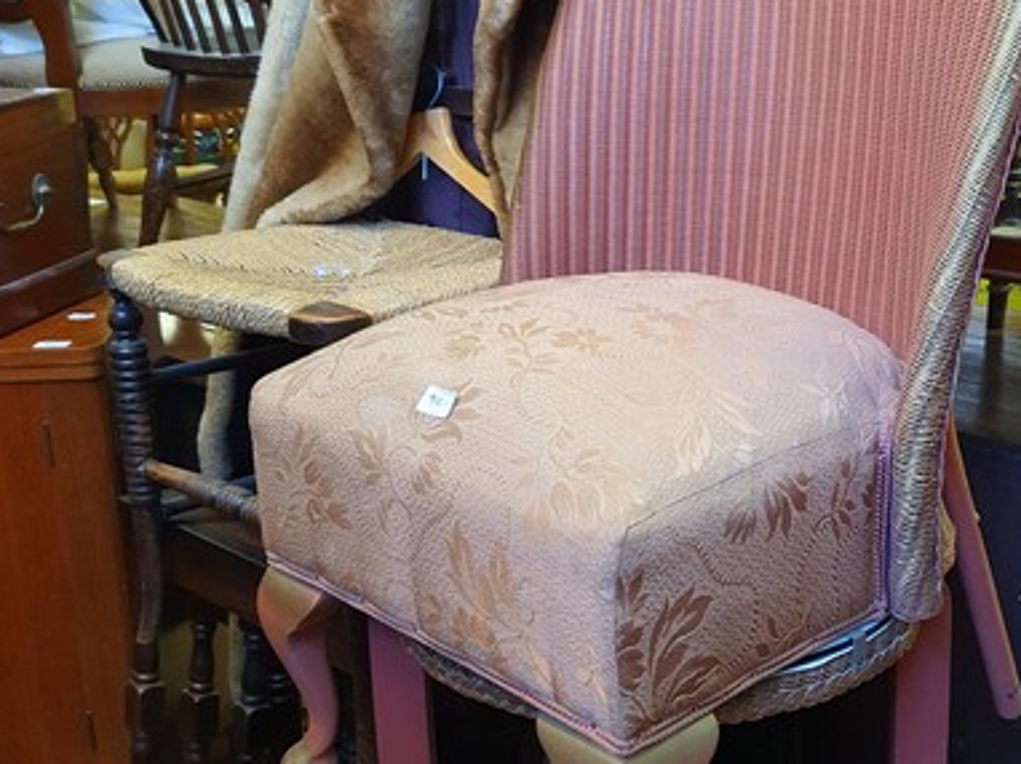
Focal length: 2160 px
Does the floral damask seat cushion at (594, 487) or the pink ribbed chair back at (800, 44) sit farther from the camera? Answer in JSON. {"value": "pink ribbed chair back"}
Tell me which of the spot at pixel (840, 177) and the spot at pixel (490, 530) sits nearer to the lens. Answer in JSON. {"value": "spot at pixel (490, 530)"}
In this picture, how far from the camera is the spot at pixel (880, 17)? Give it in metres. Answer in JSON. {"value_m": 1.81}
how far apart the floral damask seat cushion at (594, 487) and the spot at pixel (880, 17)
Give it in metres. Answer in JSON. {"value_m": 0.51}
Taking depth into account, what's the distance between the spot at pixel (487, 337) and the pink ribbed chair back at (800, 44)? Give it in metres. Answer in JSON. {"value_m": 0.40}
